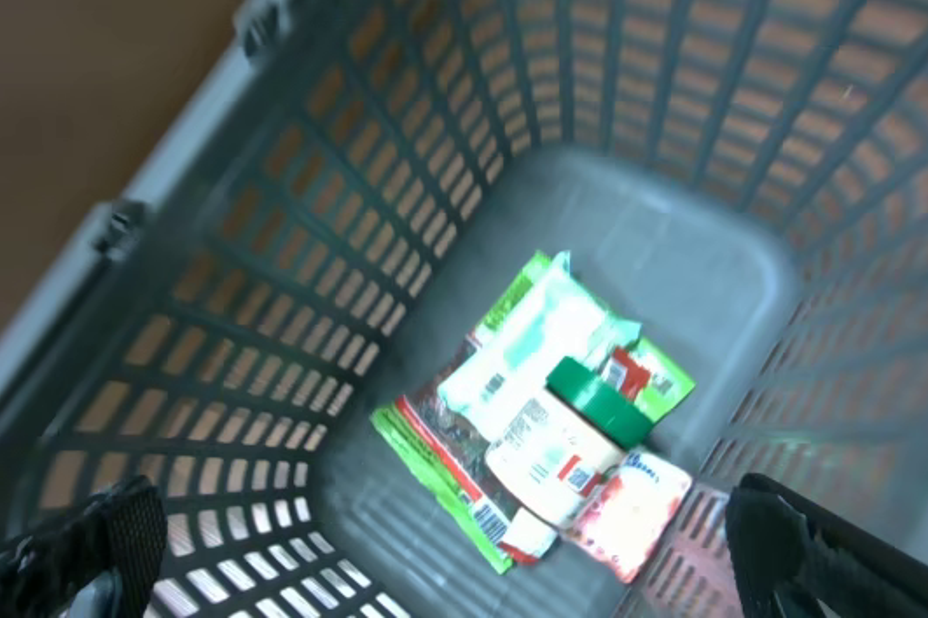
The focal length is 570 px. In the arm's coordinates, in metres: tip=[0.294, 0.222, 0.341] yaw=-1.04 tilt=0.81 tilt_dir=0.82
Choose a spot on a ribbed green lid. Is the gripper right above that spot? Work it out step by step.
Ribbed green lid: pixel (577, 384)
Spot straight below the gripper: (566, 493)
Error right in the picture ≈ 0.009 m
Error up in the picture ≈ 0.059 m
Picture right, in the arm's axes = (cos(yaw), sin(yaw)) = (cos(-1.04), sin(-1.04)) = (0.506, -0.862)
Picture up, in the arm's axes = (-sin(yaw), cos(yaw)) = (0.862, 0.506)
Move = error right · picture right + error up · picture up = 0.009 · (0.506, -0.862) + 0.059 · (0.862, 0.506) = (0.055, 0.022) m
New position = tip + move = (0.294, 0.222) + (0.055, 0.022) = (0.349, 0.244) m
Distance to move = √(0.055² + 0.022²) = 0.059 m
Lined up (within 0.02 m)? 0.059 ≥ 0.02, so no
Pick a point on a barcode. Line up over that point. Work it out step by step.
Barcode: pixel (488, 515)
Spot straight below the gripper: (566, 493)
Error right in the picture ≈ -0.058 m
Error up in the picture ≈ -0.016 m
Picture right, in the arm's axes = (cos(yaw), sin(yaw)) = (cos(-1.04), sin(-1.04)) = (0.506, -0.862)
Picture up, in the arm's axes = (-sin(yaw), cos(yaw)) = (0.862, 0.506)
Move = error right · picture right + error up · picture up = -0.058 · (0.506, -0.862) + (-0.016) · (0.862, 0.506) = (-0.043, 0.042) m
New position = tip + move = (0.294, 0.222) + (-0.043, 0.042) = (0.251, 0.264) m
Distance to move = √((-0.043)² + 0.042²) = 0.060 m
Lined up before the move (within 0.02 m)? 0.060 ≥ 0.02, so no
